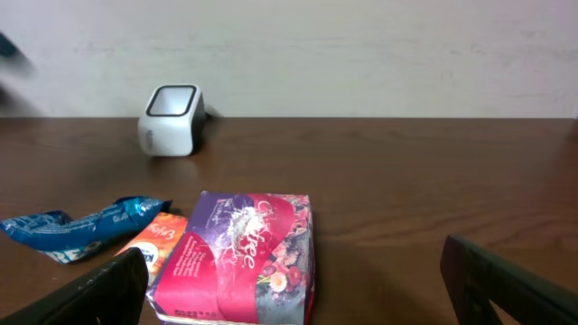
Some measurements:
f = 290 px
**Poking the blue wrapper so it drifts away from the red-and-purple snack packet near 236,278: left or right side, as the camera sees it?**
right

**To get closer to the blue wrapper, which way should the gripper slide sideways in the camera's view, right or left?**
left

